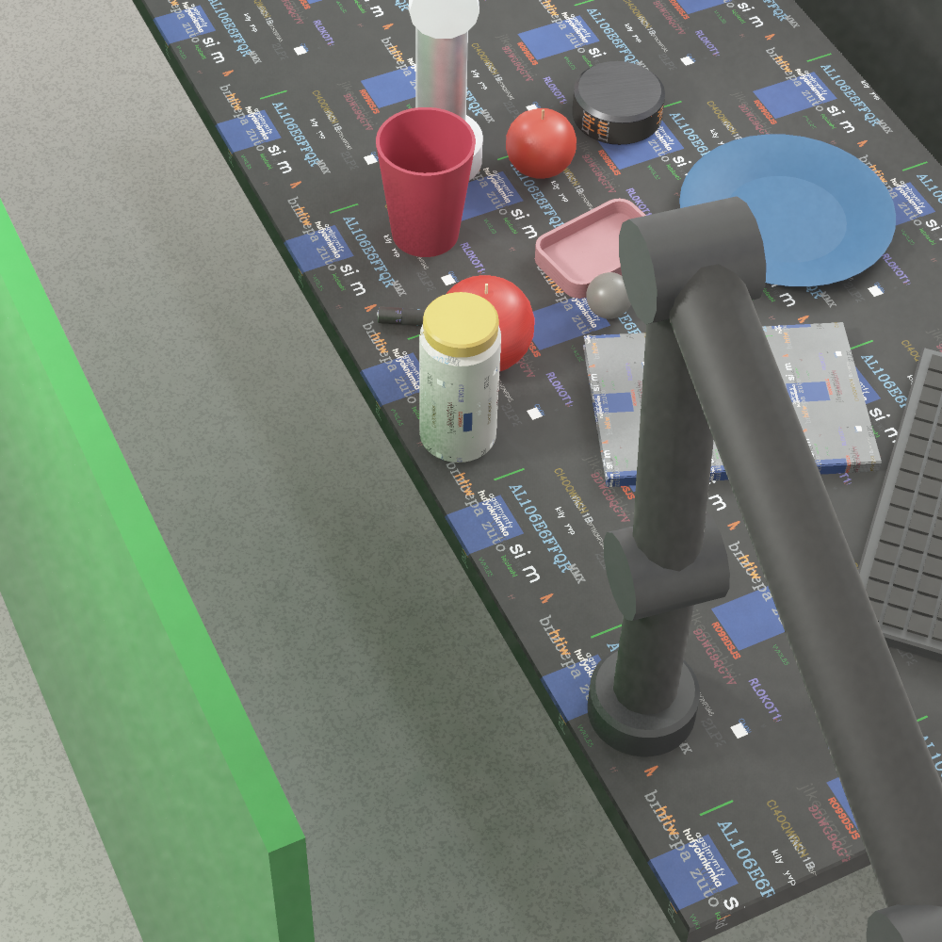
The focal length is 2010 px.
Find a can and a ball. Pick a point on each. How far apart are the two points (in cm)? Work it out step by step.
Can: pixel (618, 103), depth ~ 185.6 cm
Ball: pixel (608, 296), depth ~ 170.6 cm
Difference across the image ~ 19.2 cm
Depth difference = 185.6 - 170.6 = 15.0 cm
Straight-line distance = sqrt(difference across the image**2 + depth difference**2) = sqrt(19.2**2 + 15.0**2) = 24.4 cm
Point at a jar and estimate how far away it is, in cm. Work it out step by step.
Position in the image: (459, 377)
Opposite edges: (421, 376), (499, 377)
Size in pixels = sqrt((499 - 421)**2 + (377 - 376)**2) = 78 px
Actual size ~ 6.1 cm
Depth = focal length * actual size / size in pixels = 2010 * 6.1 / 78 = 157.2 cm
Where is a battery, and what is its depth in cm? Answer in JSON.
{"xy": [400, 316], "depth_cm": 171.6}
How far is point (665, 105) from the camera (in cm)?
190.7
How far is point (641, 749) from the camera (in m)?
1.457
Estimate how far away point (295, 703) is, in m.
2.374
